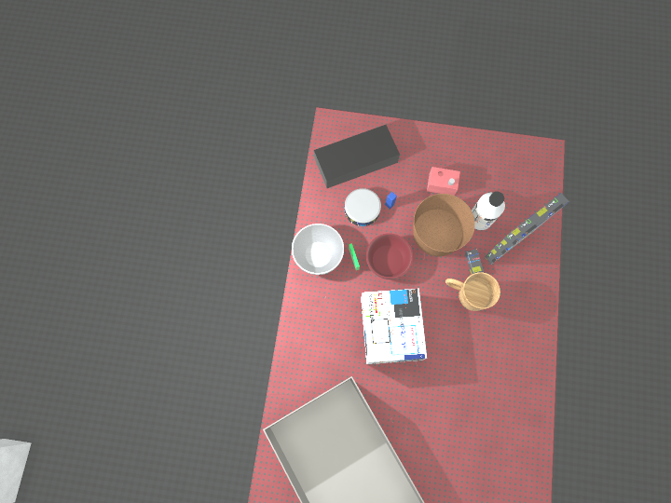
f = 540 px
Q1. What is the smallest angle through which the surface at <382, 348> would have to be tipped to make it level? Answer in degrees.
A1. 0

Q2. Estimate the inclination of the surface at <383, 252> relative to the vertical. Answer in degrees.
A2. 89

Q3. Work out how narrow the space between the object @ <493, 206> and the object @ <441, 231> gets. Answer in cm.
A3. 1.3

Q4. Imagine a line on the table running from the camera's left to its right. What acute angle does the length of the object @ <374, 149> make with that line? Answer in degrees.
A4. 21

